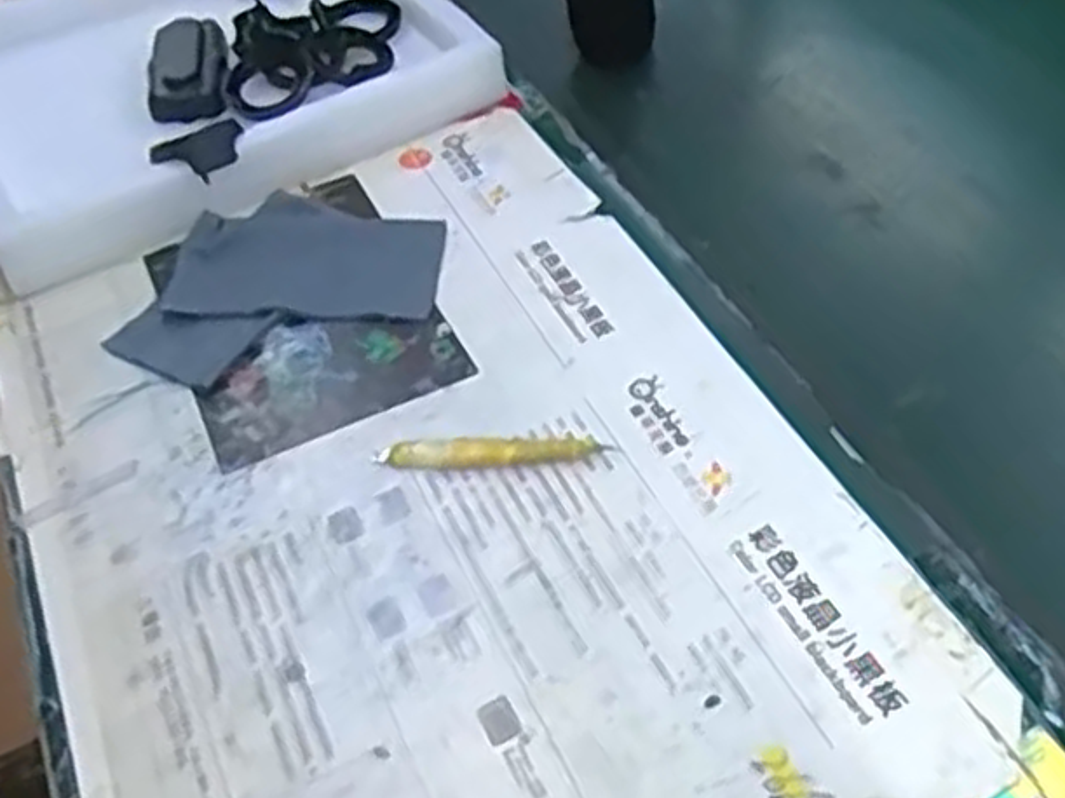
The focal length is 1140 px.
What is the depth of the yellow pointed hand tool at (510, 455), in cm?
59.4
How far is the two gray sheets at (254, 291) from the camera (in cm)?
68.4
